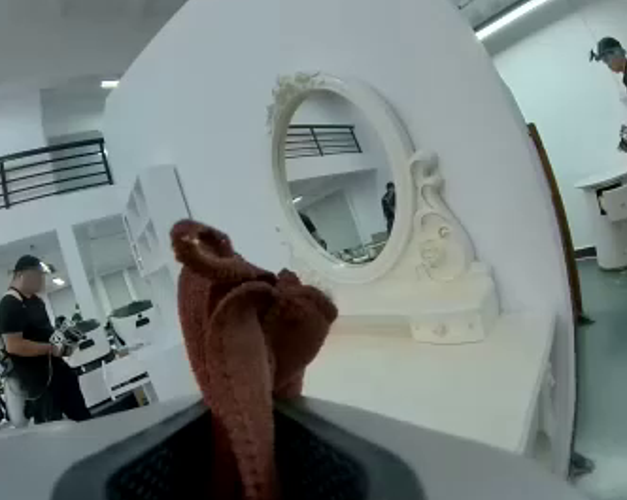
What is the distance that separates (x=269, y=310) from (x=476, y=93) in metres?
0.69

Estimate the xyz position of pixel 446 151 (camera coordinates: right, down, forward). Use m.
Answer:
(0.314, -0.222, 0.639)

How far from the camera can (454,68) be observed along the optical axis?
564 mm

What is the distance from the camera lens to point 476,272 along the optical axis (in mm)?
640

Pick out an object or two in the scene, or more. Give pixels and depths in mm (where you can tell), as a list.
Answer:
- mirror (338, 172)
- dark red cloth (238, 350): 82 mm

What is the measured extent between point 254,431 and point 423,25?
0.80 meters

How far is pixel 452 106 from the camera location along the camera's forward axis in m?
0.60

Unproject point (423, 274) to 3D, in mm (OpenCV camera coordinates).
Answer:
(282, 62, 729)

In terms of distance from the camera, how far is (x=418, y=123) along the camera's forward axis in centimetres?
66.0

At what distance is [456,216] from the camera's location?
663mm

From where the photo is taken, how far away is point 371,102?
2.289ft

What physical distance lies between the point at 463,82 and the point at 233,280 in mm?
701

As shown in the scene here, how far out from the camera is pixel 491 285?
2.006 ft

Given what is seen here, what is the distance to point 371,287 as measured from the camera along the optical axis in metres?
0.86

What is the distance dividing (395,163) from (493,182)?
23.1 centimetres
